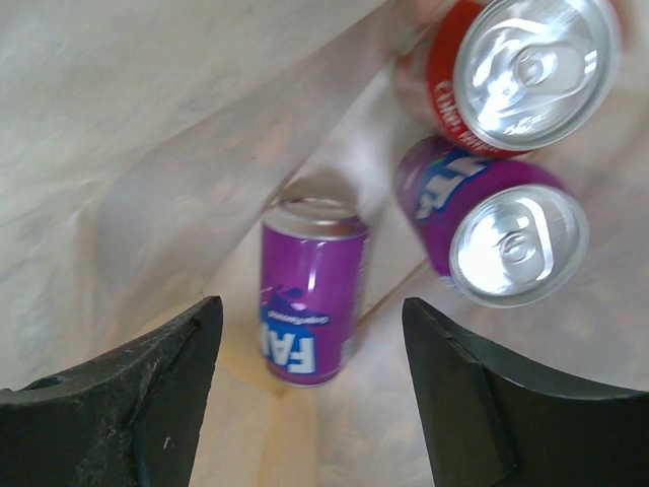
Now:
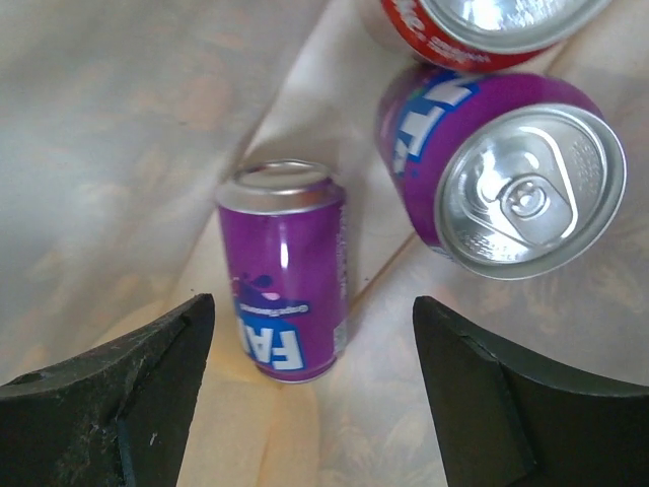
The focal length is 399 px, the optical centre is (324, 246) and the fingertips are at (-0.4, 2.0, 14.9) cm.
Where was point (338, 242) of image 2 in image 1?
[359, 268]
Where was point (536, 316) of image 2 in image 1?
[513, 342]
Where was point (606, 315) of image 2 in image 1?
[564, 343]
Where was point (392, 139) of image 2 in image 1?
[417, 193]
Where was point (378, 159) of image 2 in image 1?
[395, 206]
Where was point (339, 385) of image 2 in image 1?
[340, 393]
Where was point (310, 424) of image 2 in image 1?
[312, 425]
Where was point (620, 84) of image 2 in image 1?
[587, 174]
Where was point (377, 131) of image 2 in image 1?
[398, 184]
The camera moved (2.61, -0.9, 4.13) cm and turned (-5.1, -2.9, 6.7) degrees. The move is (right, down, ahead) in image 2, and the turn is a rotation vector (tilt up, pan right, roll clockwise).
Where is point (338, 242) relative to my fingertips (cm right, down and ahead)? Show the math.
Same point in image 1: (359, 268)
Lens distortion: small
With the camera's turn undone = (359, 268) rotated by (5.1, 2.9, -6.7) degrees = (380, 227)
Parallax in x = 380 - 338 = 42 px
Pixels from centre = 380 - 324 = 56 px
Depth = (focal length · move right - pixels from centre · move ahead) / parallax = (399 · 2.61 - 56 · 4.13) / 42 = (1041.39 - 231.28) / 42 = 810.11 / 42 = 19.3 cm
Right of the camera = (x - centre x) · depth / focal length = (338 - 324) · 19.3 / 399 = 0.7 cm
Down from the camera = (y - centre y) · depth / focal length = (242 - 246) · 19.3 / 399 = -0.2 cm
From the fingertips = (right, down, depth) - fingertips = (0.7, -0.2, 19.3) - (-0.4, 2.0, 14.9) = (1.1, -2.2, 4.4) cm
Would the fingertips close on that exact spot? no
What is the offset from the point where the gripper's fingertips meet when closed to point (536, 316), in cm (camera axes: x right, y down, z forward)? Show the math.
Same point in image 1: (513, 342)
Lens distortion: small
With the camera's turn undone = (513, 342) rotated by (5.1, 2.9, -6.7) degrees = (543, 283)
Parallax in y = 283 - 316 = -33 px
Pixels from centre = 283 - 246 = 37 px
Depth = (focal length · move down - pixels from centre · move ahead) / parallax = (399 · (-0.9) - 37 · 4.13) / (-33) = (-359.1 - 152.81) / (-33) = -511.91 / (-33) = 15.5 cm
Right of the camera ≈ 8.4 cm
Down from the camera ≈ 2.7 cm
From the fingertips = (right, down, depth) - fingertips = (8.4, 2.7, 15.5) - (-0.4, 2.0, 14.9) = (8.8, 0.7, 0.6) cm
Would the fingertips close on that exact spot? no
